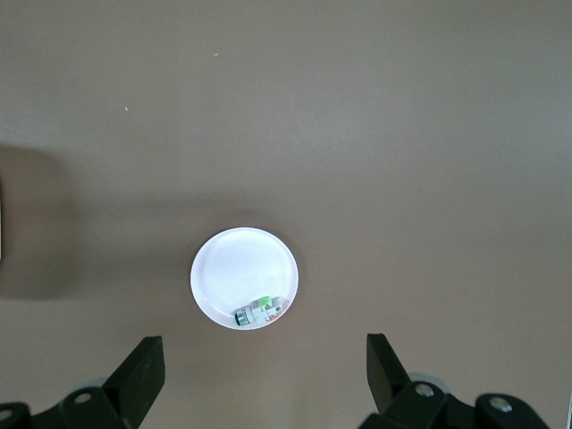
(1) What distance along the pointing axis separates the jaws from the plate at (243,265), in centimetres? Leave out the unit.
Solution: 43.6
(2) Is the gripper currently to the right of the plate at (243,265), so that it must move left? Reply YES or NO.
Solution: YES
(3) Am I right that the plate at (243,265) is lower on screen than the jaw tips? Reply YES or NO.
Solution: NO
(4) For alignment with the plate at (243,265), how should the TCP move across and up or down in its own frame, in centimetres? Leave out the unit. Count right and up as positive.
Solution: (-6.3, -7.8)
